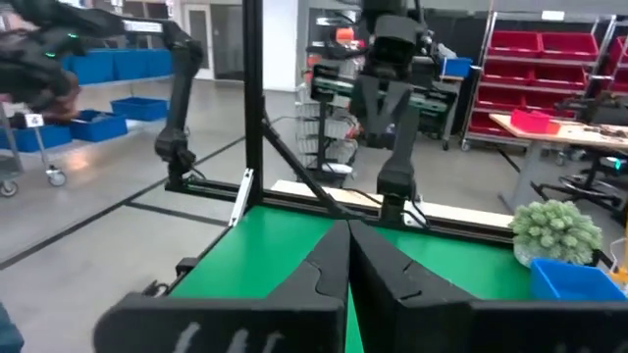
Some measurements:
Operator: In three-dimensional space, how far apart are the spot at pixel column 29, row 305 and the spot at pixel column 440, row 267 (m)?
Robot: 2.01 metres.
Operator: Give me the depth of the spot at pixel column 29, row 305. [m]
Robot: 1.60 metres.
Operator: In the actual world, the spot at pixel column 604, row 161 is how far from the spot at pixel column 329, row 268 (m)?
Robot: 4.14 metres.
